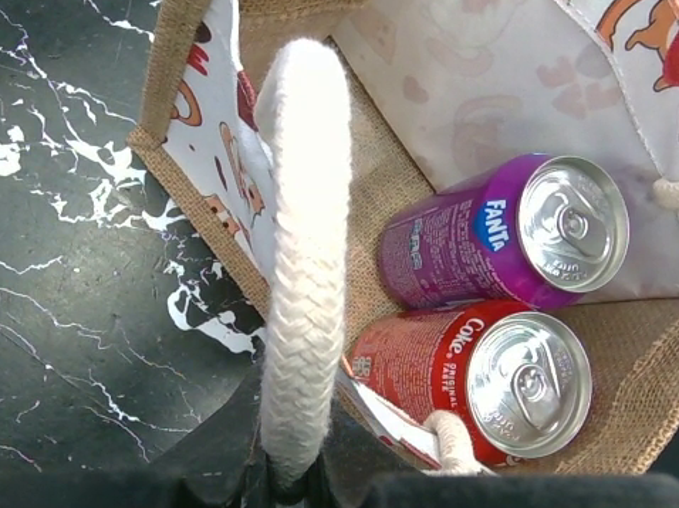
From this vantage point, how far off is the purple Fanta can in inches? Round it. 8
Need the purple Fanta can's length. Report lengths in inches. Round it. 5
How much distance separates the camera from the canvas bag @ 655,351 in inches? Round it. 8
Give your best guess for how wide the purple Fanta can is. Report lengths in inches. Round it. 2
